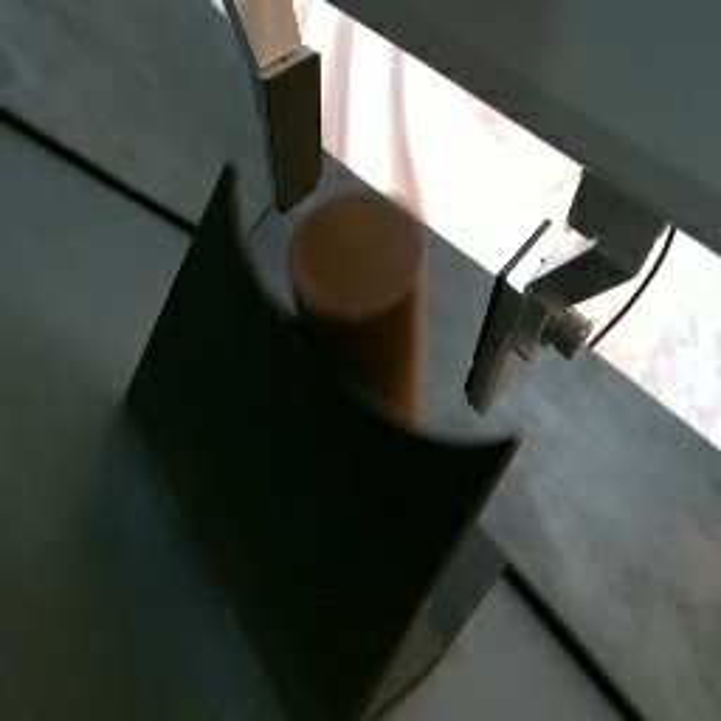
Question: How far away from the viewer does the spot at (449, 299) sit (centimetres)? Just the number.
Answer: 44.5

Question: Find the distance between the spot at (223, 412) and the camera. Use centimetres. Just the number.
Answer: 13.8

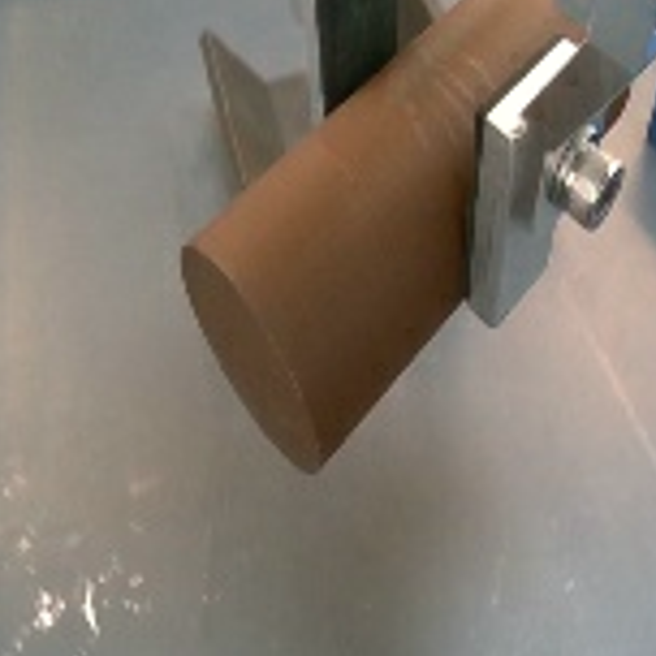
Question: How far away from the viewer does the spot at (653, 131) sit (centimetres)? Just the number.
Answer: 33.1

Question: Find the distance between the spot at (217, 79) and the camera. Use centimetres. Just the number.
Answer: 32.1

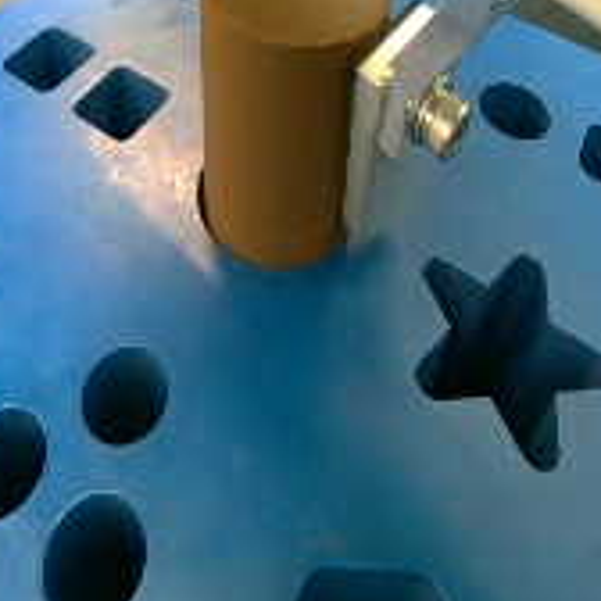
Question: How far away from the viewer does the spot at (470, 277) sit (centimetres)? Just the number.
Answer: 14.5

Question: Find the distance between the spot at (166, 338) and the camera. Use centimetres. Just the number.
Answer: 12.9

